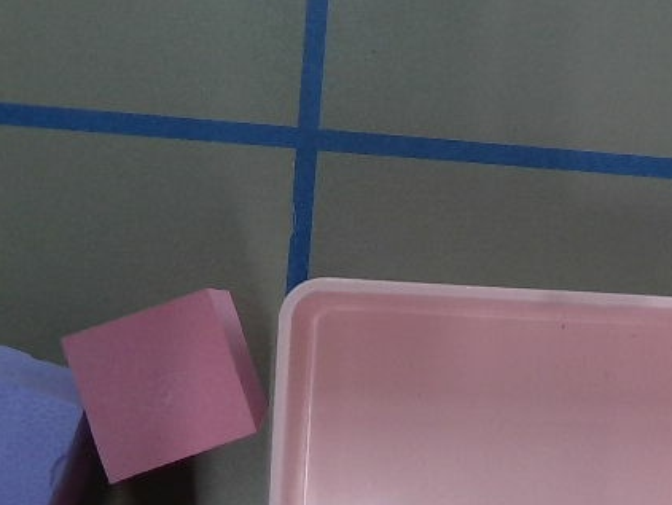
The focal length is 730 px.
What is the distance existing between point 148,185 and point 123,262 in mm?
38

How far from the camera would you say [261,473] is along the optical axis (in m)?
0.346

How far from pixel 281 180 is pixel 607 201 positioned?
0.159 metres

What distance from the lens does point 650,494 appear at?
1.136 ft

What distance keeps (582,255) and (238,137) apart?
0.175 meters

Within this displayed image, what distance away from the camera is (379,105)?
357 mm

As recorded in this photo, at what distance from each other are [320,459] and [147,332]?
0.109 m

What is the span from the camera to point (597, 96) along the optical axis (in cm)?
35.9

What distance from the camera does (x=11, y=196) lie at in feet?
1.150

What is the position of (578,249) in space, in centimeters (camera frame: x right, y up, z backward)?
(11.9, 0.2, -35.5)

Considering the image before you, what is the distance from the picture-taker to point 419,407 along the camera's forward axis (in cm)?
34.7

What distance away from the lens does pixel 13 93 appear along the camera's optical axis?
0.353 m

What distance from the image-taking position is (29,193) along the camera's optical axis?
0.351 meters

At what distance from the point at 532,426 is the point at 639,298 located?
0.394 ft

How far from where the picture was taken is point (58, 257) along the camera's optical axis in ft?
1.146

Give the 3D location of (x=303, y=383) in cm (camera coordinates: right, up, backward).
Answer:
(-1.5, -6.1, -34.3)

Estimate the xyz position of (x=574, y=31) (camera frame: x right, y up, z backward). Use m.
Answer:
(0.116, 0.108, -0.361)

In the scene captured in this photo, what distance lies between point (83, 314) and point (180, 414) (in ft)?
0.294
